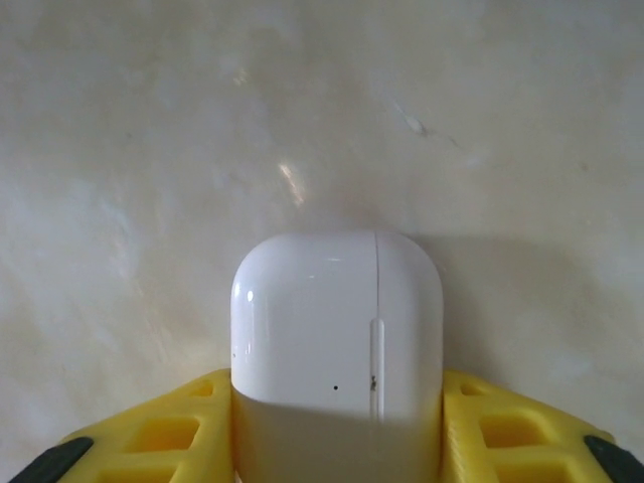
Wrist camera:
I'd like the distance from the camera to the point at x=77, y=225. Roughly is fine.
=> about 0.10 m
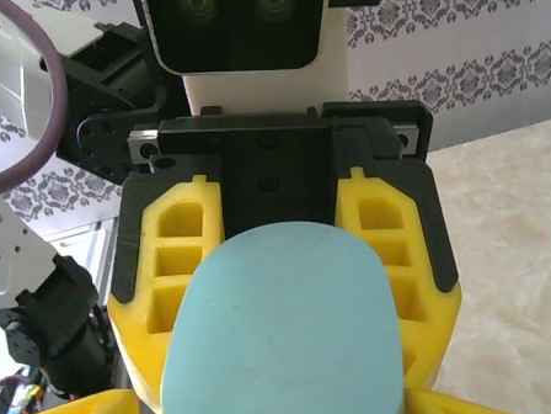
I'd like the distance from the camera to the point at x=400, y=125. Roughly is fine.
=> about 0.16 m
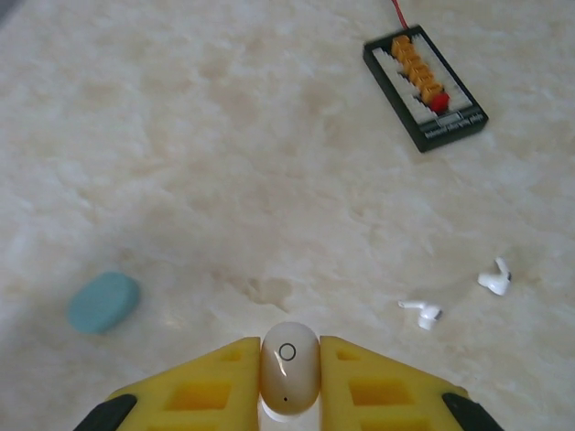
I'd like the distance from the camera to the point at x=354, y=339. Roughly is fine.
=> about 0.29 m
